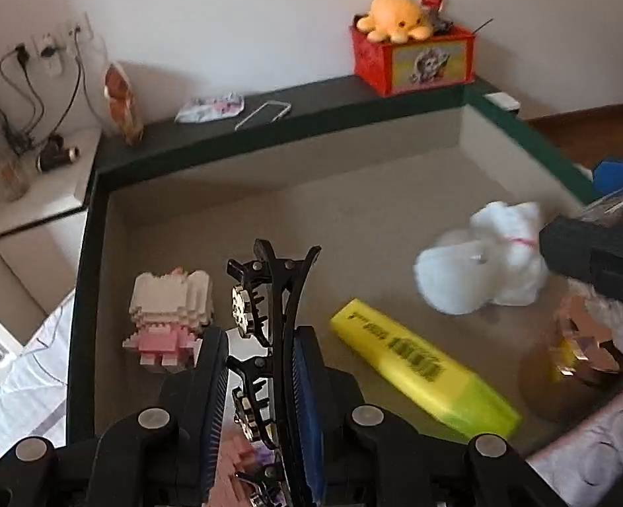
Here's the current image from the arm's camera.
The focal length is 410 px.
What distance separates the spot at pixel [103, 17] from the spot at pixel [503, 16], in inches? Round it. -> 52 inches.
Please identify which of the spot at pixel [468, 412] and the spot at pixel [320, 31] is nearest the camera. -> The spot at pixel [468, 412].
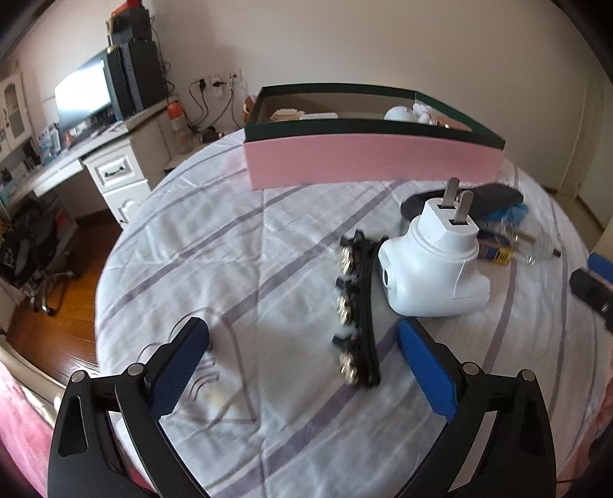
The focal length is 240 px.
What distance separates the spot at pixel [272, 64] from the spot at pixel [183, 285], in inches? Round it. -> 49 inches.
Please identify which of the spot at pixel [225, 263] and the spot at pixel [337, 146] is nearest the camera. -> The spot at pixel [225, 263].
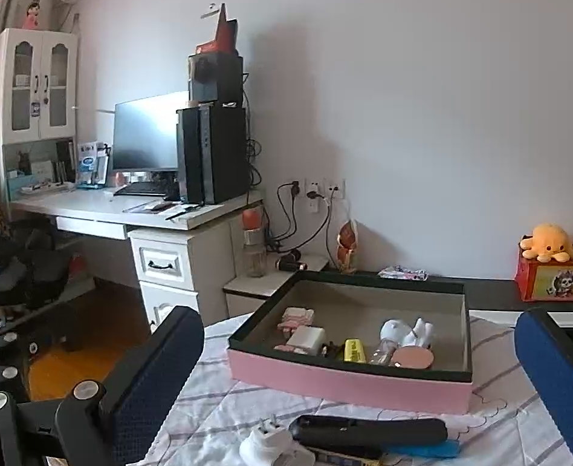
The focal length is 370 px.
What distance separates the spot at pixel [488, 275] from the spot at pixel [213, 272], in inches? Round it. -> 42 inches.
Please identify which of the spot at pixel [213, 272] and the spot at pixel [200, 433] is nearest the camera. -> The spot at pixel [200, 433].
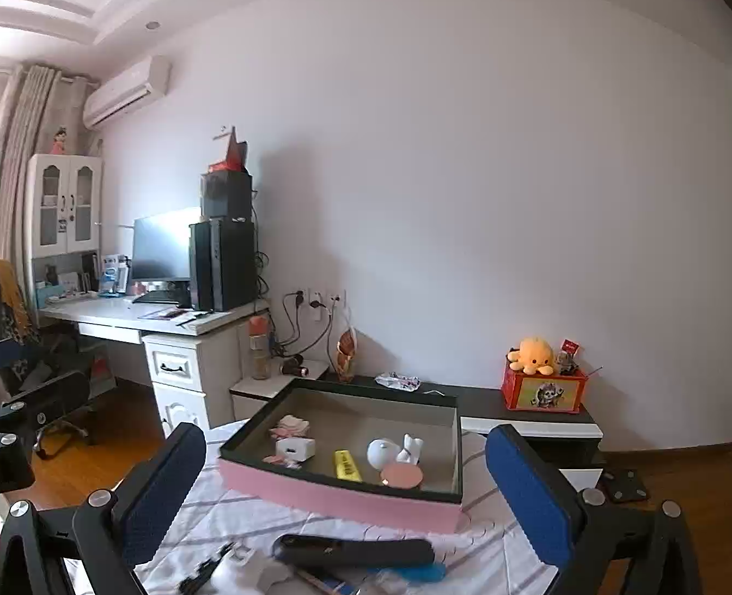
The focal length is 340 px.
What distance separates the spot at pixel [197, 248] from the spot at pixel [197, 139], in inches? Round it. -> 32 inches.
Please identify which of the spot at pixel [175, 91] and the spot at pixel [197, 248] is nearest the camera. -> The spot at pixel [197, 248].
